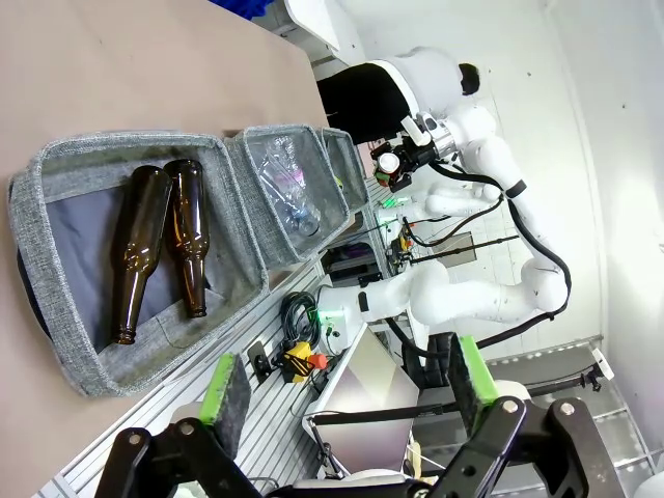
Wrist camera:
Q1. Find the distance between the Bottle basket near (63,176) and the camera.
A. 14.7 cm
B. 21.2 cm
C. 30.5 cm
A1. C.

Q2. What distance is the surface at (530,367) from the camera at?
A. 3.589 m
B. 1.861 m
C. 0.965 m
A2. A.

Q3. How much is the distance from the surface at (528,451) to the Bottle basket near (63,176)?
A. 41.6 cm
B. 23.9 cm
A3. A.

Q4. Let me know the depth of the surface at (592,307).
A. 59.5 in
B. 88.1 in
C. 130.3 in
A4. C.

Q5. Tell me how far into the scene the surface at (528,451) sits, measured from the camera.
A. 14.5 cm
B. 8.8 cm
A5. B.

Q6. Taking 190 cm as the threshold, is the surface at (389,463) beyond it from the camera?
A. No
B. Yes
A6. A.

